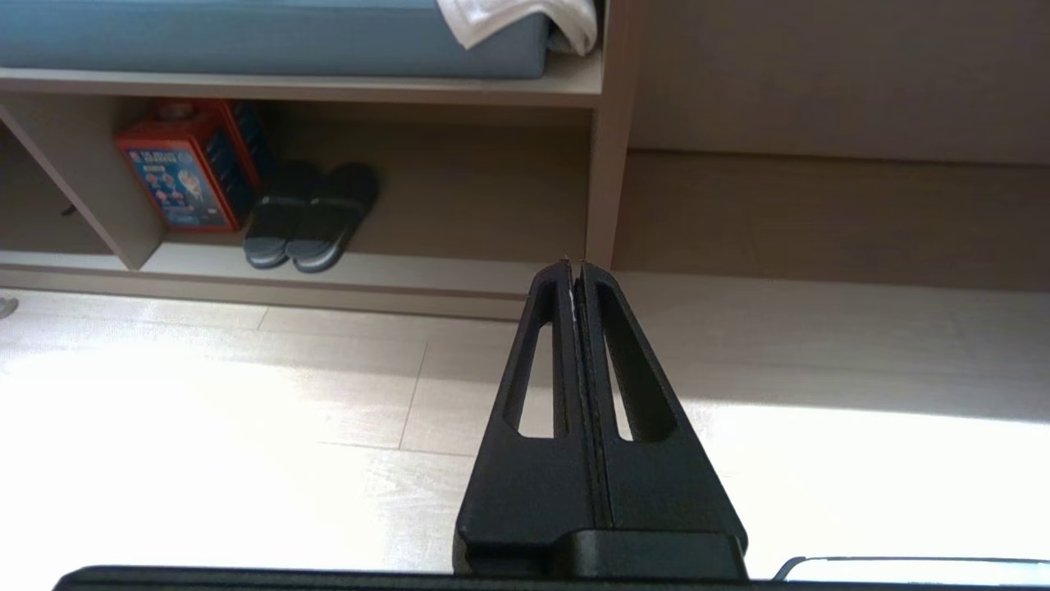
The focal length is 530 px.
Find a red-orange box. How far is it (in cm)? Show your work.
Pixel: (180, 154)
Edge pixels: (148, 195), (234, 153)
Size in pixels = √((234 − 148)² + (195 − 153)²) = 96 px
Physical size ≈ 16.3 cm
Depth = focal length × physical size ÷ size in pixels = 530 × 16.3 ÷ 96 = 90.0 cm
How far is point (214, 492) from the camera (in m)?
0.756
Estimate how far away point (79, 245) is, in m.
0.981
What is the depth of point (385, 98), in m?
0.644
